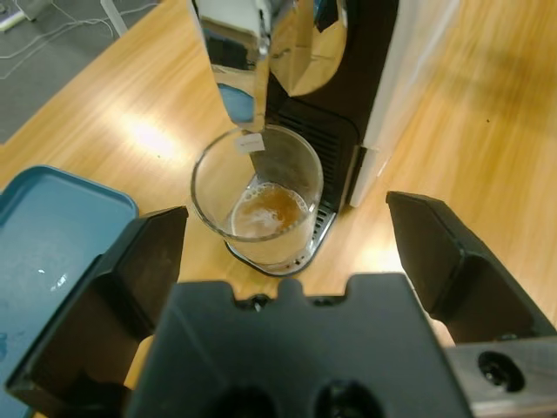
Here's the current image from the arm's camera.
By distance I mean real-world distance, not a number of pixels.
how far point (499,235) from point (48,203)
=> About 443 millimeters
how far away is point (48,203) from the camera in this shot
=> About 270 millimeters
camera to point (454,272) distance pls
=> About 75 millimeters
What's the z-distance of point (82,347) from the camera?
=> About 63 millimeters
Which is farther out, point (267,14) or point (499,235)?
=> Point (499,235)
